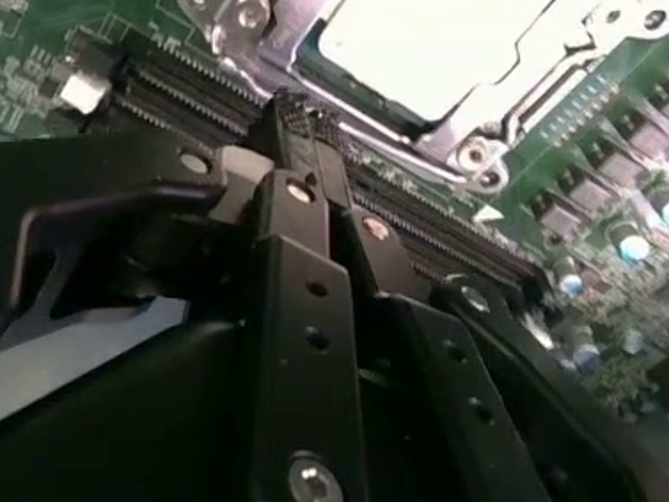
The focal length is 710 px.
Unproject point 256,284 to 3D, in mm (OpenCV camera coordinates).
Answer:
(-10, 4, 91)

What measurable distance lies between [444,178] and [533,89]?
33 millimetres

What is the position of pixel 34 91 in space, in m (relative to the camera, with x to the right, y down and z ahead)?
(-0.078, -0.041, 0.173)

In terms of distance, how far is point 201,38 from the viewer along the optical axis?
0.167 m

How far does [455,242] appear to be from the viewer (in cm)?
21.2

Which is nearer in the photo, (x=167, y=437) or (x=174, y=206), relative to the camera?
(x=167, y=437)

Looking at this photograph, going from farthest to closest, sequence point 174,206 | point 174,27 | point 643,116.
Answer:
point 643,116
point 174,27
point 174,206

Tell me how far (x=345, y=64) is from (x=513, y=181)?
2.48 inches

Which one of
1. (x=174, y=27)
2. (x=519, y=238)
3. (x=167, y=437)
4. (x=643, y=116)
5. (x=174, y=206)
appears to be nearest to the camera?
(x=167, y=437)

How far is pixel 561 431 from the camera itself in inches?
4.06

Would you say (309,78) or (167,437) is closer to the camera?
(167,437)

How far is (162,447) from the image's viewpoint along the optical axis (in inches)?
2.69

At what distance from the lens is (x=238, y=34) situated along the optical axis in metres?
0.163

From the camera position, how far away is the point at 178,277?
109 mm

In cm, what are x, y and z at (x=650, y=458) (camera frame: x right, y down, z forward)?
(4.2, 2.7, 10.2)

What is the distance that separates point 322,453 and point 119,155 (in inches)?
2.08

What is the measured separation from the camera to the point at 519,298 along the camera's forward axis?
0.219 meters

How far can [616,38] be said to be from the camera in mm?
170

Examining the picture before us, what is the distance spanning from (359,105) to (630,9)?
66mm

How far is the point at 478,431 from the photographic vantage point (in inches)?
3.28

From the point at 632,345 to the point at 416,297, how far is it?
15.5cm

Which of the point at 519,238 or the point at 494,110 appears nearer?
the point at 494,110

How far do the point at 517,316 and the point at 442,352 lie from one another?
0.129 metres
